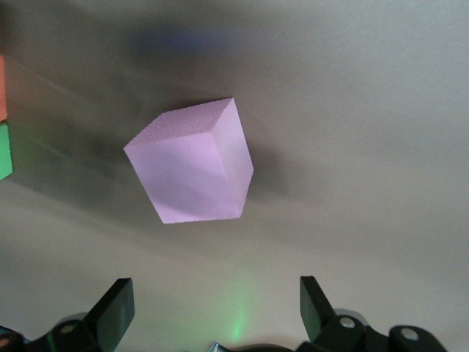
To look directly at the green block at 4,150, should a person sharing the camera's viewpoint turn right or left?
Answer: left
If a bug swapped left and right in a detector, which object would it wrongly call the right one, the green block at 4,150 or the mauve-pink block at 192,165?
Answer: the green block
